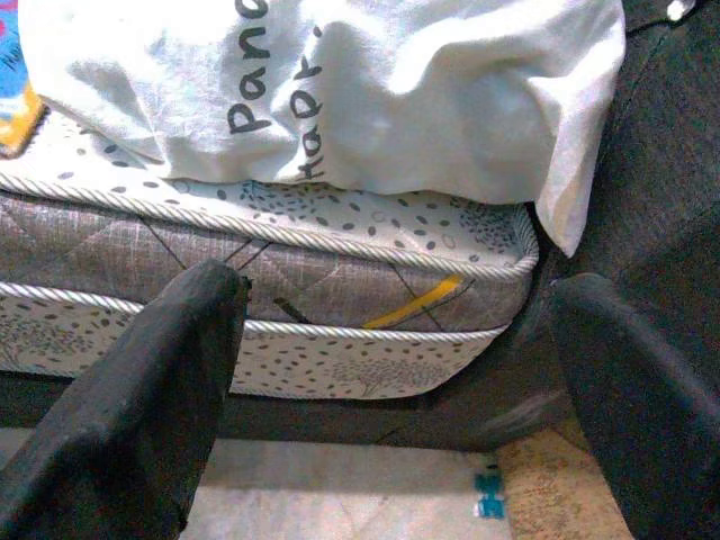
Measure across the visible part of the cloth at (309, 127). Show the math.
True size ≈ 26.3 cm
Edges: (90, 127), (601, 127)
Size in the image = 601 − 90 = 511 px
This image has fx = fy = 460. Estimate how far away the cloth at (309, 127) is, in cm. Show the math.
Distance from the camera = focal length × true size / size in the image = 460 × 26.3 / 511 = 23.7 cm
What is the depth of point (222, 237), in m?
0.262
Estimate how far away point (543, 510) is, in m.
0.602
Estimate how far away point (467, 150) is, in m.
0.256
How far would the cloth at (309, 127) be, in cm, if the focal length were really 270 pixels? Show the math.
Distance from the camera = focal length × true size / size in the image = 270 × 26.3 / 511 = 13.9 cm
